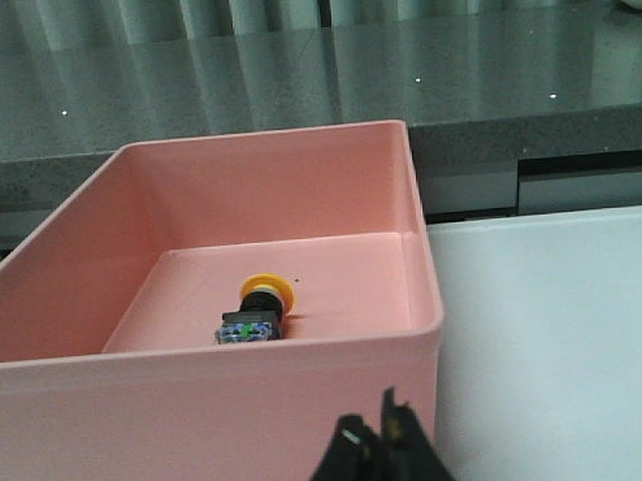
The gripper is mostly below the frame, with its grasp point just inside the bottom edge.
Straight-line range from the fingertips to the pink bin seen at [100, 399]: 8.0 inches.
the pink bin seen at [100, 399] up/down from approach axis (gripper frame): Down by 2.9 inches.
